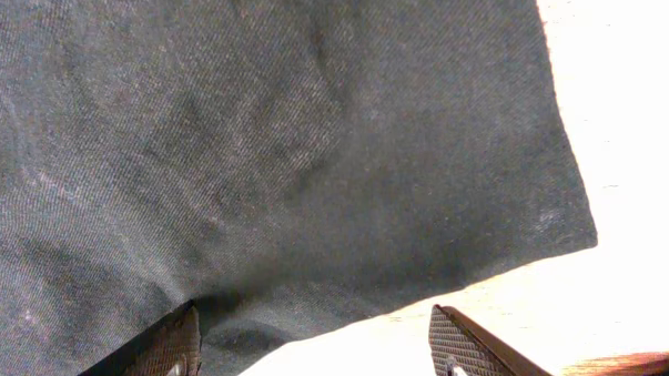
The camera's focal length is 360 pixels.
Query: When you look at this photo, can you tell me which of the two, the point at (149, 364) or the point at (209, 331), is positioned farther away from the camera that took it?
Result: point at (209, 331)
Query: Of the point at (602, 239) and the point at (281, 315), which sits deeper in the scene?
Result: point at (281, 315)
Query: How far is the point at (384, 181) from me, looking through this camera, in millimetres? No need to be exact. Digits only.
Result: 94
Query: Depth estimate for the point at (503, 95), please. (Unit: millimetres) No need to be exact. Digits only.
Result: 83
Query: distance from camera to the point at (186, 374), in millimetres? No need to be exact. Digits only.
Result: 83
